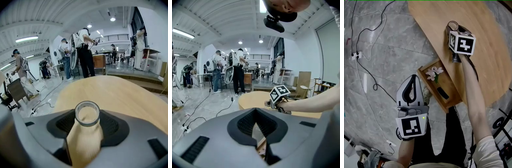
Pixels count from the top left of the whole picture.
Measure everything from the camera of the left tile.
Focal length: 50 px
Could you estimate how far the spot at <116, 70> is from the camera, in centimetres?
145 cm
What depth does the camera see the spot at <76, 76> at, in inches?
96 in
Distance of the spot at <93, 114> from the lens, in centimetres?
15 cm
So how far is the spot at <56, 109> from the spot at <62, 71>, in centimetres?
341 cm
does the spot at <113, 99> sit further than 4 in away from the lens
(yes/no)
Yes
